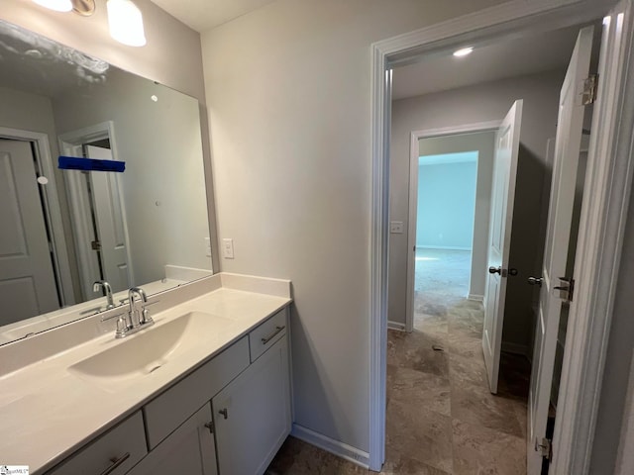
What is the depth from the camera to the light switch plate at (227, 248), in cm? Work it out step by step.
Edge pixels: (226, 238), (228, 259)
Real span across the line of sight ≈ 13.6 cm
Span in the image = √((228 − 226)² + (259 − 238)²) = 21 px
Focal length ≈ 260 px
Depth = focal length × real span ÷ span in the image = 260 × 13.6 ÷ 21 = 168.4 cm
